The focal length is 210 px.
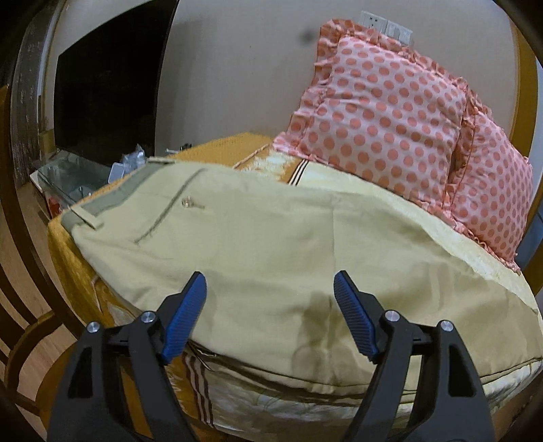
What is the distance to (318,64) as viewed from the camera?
17.83 inches

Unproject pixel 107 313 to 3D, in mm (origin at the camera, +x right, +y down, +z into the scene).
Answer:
(-129, 71, 116)

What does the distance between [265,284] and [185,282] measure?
55 millimetres

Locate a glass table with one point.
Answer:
(68, 174)

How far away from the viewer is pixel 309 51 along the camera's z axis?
1.510 ft

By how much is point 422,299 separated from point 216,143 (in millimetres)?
475

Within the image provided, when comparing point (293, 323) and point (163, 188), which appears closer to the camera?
point (293, 323)

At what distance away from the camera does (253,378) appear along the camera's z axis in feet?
0.292

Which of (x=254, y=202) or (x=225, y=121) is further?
(x=225, y=121)

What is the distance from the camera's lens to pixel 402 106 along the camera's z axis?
383mm

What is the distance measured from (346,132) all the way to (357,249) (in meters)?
0.332

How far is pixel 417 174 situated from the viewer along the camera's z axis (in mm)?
410

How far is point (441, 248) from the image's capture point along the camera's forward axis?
249mm

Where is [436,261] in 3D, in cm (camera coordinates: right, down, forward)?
(24.1, 5.6, 22.8)

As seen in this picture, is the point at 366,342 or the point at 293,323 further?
the point at 293,323

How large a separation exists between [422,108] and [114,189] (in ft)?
2.132

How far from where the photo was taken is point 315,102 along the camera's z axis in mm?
490

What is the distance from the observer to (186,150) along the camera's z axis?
0.371 meters
